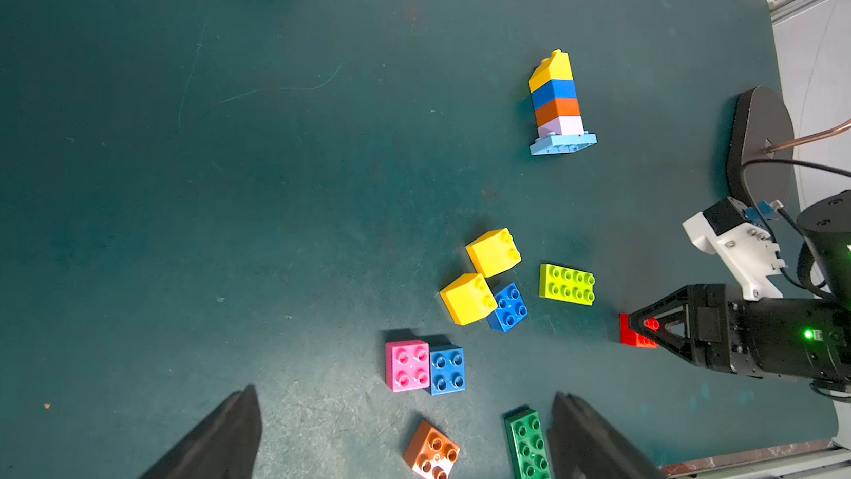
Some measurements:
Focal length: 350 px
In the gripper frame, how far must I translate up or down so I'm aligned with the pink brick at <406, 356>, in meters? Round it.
0.12 m down
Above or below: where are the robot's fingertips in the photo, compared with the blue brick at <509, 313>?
Below
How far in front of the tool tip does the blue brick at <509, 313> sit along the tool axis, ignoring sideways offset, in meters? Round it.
0.18 m
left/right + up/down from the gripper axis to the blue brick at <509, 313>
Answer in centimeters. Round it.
9 cm right / 12 cm down
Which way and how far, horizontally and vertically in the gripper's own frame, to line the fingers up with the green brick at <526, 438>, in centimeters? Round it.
11 cm right / 21 cm down
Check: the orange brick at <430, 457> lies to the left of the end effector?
No
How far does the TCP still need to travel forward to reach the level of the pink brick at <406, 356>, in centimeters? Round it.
13 cm
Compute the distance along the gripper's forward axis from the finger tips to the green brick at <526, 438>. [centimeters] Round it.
13 cm
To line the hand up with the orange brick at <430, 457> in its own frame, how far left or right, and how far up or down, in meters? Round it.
0.02 m right / 0.19 m down
